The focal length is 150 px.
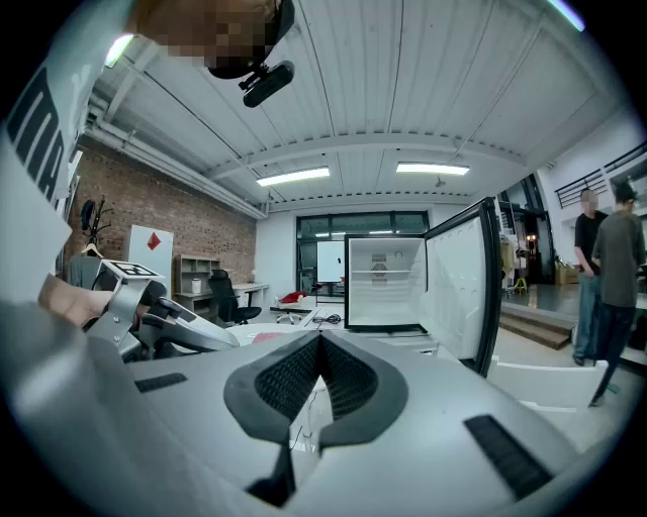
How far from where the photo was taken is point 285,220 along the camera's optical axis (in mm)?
3742

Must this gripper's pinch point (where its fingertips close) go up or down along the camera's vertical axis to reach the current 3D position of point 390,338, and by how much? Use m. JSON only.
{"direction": "down", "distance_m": 0.307}

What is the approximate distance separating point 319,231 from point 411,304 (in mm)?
3335

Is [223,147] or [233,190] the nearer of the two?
[223,147]

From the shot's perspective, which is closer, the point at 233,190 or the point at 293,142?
the point at 293,142

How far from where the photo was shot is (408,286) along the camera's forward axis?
82.3 centimetres

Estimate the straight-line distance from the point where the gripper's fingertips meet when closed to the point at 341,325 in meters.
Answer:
0.738

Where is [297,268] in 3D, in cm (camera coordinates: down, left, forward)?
(26.5, 65.5, 399.9)

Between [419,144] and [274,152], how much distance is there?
1974 millimetres

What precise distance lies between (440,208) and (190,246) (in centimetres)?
521.1

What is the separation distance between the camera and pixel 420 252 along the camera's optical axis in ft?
2.274

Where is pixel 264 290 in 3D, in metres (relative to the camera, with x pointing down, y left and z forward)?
(0.836, 1.504, 3.758)

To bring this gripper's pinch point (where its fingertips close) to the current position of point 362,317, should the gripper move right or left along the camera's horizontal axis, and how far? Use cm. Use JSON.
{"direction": "right", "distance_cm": 21.0}

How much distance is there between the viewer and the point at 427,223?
332.2 cm

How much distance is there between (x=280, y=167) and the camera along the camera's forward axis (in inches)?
92.54

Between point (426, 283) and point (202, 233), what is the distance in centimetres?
320.7

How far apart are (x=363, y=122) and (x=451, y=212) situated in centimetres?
306.9

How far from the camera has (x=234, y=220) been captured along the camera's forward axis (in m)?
3.118

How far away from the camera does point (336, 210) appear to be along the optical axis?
12.123 feet

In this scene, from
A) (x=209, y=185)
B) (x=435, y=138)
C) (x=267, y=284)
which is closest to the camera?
(x=435, y=138)

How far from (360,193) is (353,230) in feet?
3.027

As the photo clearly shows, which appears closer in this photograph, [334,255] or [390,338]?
[390,338]

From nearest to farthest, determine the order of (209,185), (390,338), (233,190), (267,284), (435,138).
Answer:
(390,338) < (435,138) < (209,185) < (233,190) < (267,284)

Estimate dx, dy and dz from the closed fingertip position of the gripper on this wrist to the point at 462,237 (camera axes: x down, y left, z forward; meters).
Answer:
(-0.115, -0.432, 0.256)

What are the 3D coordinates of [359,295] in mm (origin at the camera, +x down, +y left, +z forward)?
(217, -215, 857)

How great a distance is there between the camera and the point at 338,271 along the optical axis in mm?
3224

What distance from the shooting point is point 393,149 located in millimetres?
1866
